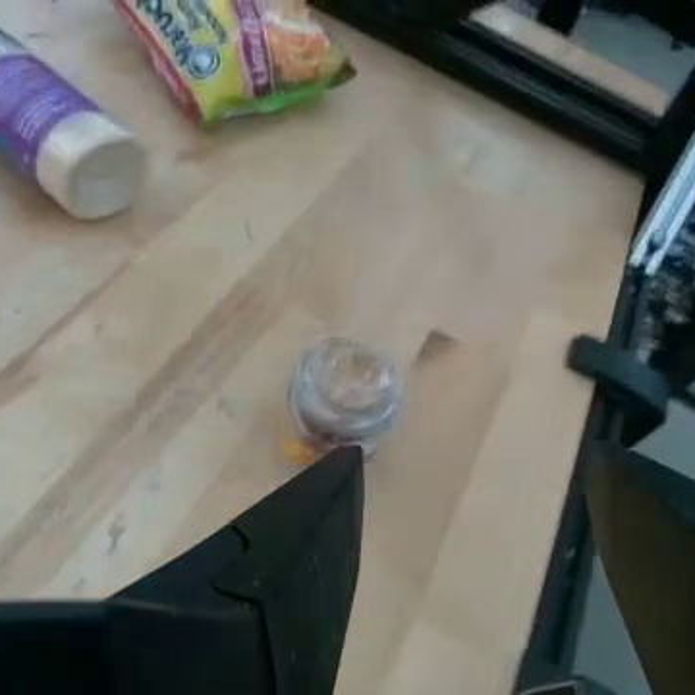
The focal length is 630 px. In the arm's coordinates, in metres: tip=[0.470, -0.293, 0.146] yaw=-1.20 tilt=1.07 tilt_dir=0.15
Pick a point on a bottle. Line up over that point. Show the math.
Bottle: at (53, 134)
Going straight down, the gripper lands at: (290, 655)
Error right in the picture ≈ -0.136 m
Error up in the picture ≈ 0.189 m
Picture right, in the arm's axes = (cos(yaw), sin(yaw)) = (cos(-1.20), sin(-1.20)) = (0.362, -0.932)
Picture up, in the arm's axes = (-sin(yaw), cos(yaw)) = (0.932, 0.362)
Move = error right × picture right + error up × picture up = -0.136 × (0.362, -0.932) + 0.189 × (0.932, 0.362) = (0.127, 0.195) m
New position = tip + move = (0.470, -0.293) + (0.127, 0.195) = (0.597, -0.098) m
Distance to move = √(0.127² + 0.195²) = 0.233 m
Lined up before the move (within 0.02 m)? 0.233 ≥ 0.02, so no
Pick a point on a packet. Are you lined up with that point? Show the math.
Packet: at (246, 56)
Going straight down, the gripper lands at: (290, 655)
Error right in the picture ≈ -0.072 m
Error up in the picture ≈ 0.310 m
Picture right, in the arm's axes = (cos(yaw), sin(yaw)) = (cos(-1.20), sin(-1.20)) = (0.362, -0.932)
Picture up, in the arm's axes = (-sin(yaw), cos(yaw)) = (0.932, 0.362)
Move = error right × picture right + error up × picture up = -0.072 × (0.362, -0.932) + 0.310 × (0.932, 0.362) = (0.263, 0.179) m
New position = tip + move = (0.470, -0.293) + (0.263, 0.179) = (0.733, -0.114) m
Distance to move = √(0.263² + 0.179²) = 0.318 m
Lined up (within 0.02 m)? 0.318 ≥ 0.02, so no
